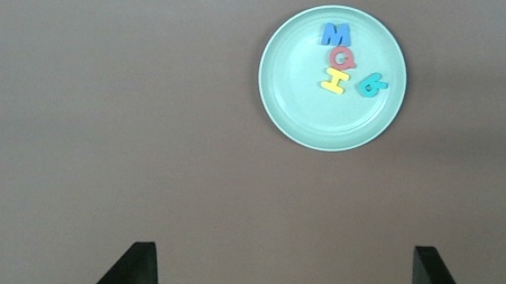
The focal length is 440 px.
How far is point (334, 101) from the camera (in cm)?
61.9
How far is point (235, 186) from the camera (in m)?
0.654
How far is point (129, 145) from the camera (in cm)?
64.6
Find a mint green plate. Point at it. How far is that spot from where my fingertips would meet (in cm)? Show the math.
Where the fingertips would meet: pixel (285, 268), depth ≈ 16.4 cm
Mint green plate: pixel (323, 120), depth ≈ 62.4 cm
Ahead = object depth - fingertip depth = 62.4 - 16.4 = 46.0 cm
Right of the fingertips ≈ 2.5 cm
Down from the fingertips ≈ -3.8 cm
Total distance = sqrt(ahead^2 + right^2 + down^2) = sqrt(46.0^2 + 2.5^2 + (-3.8)^2) = 46.2 cm
